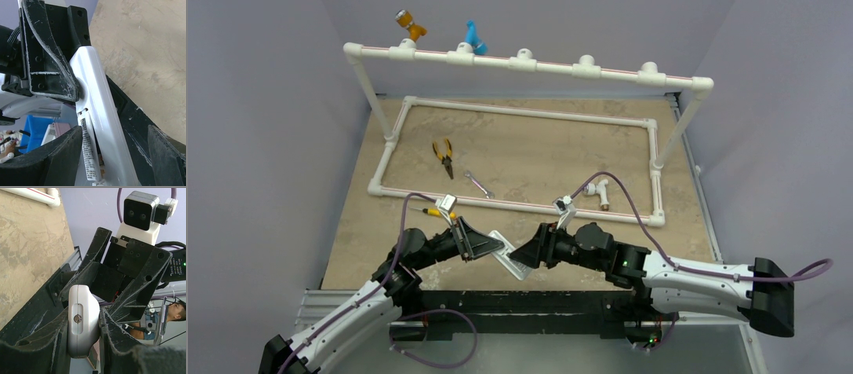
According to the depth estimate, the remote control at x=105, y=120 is fourteen centimetres from the camera.
